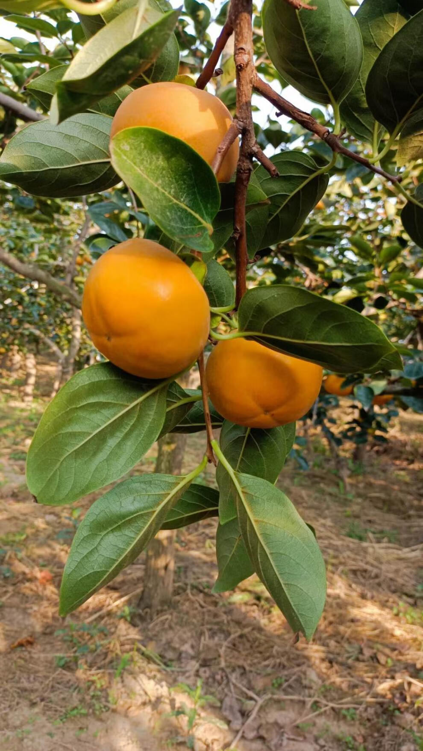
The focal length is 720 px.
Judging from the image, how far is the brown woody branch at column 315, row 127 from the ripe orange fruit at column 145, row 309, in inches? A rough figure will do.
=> Just about 7 inches.
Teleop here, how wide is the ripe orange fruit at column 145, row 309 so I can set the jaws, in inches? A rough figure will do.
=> Approximately 3 inches.
